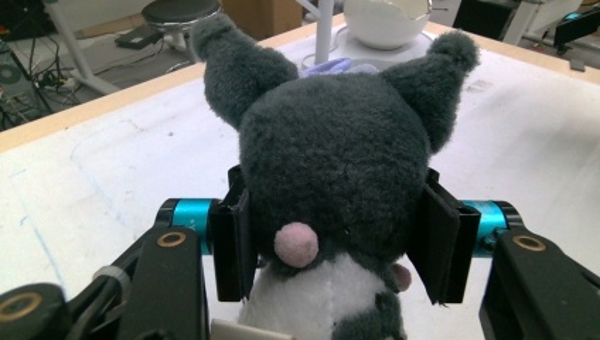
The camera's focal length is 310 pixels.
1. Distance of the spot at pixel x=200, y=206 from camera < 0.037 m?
no
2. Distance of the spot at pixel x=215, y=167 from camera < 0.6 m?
yes
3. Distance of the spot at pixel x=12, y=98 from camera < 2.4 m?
yes
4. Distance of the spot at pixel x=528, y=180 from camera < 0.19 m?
no
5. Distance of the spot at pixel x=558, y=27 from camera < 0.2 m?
no
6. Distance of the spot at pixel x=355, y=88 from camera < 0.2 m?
yes
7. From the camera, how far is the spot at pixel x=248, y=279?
0.079 m
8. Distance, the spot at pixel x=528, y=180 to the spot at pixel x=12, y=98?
1.721 m
